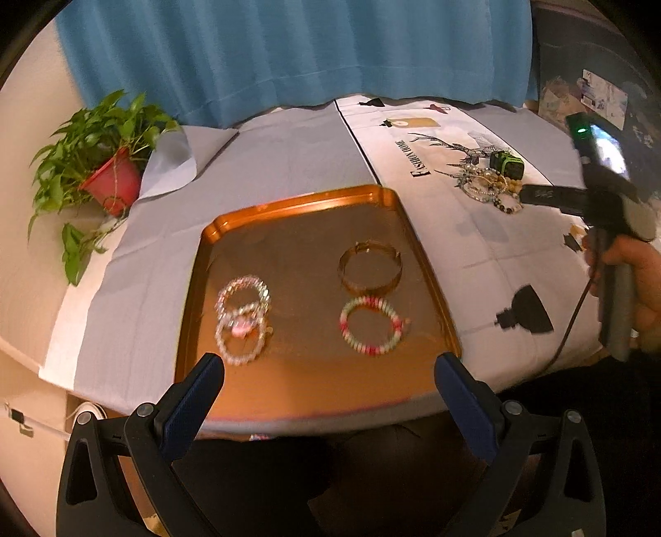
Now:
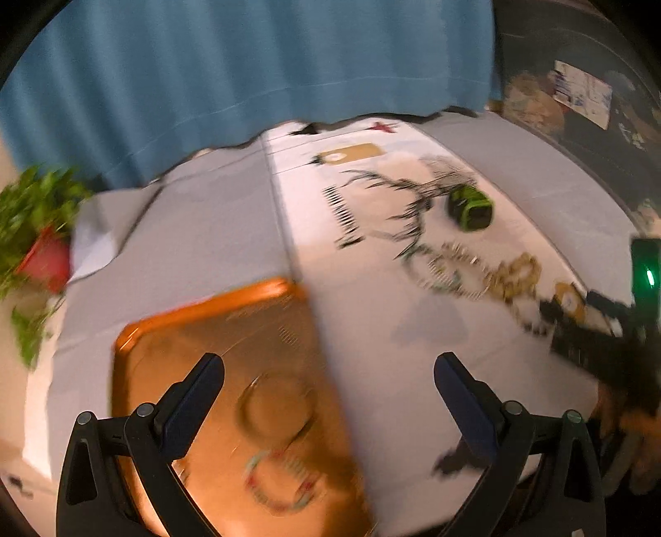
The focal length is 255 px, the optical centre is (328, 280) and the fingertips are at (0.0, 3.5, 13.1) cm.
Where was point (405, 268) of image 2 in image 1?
[462, 193]
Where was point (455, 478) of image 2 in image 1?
[512, 333]
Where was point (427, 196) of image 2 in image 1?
[474, 156]
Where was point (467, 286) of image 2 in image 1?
[506, 207]
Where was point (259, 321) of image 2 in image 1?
[353, 211]
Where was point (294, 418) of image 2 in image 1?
[387, 274]
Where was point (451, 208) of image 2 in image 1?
[492, 164]
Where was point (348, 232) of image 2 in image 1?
[417, 168]
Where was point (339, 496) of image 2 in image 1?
[425, 338]
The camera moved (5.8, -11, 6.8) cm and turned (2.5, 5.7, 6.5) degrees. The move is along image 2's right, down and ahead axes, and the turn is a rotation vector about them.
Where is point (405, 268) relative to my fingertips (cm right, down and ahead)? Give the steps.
Match in image 1: (462, 193)
Lens distortion: too large to triangulate
Estimated depth ≈ 24.8 cm
Right of the camera ≈ 7.8 cm
Down from the camera ≈ -1.2 cm
From the fingertips = (right, down, depth) - fingertips = (7.8, -1.2, 24.8) - (0.0, 3.5, 13.1) = (7.8, -4.7, 11.7) cm
Would the fingertips close on that exact spot? no
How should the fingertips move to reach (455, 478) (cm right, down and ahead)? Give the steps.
Match in image 1: (512, 333)
Lens distortion: too large to triangulate
Estimated depth ≈ 12.9 cm
Right of the camera ≈ 9.5 cm
Down from the camera ≈ 14.8 cm
From the fingertips = (right, down, depth) - fingertips = (9.5, 14.8, 12.9) - (0.0, 3.5, 13.1) = (9.5, 11.3, -0.2) cm
Would the fingertips close on that exact spot? no
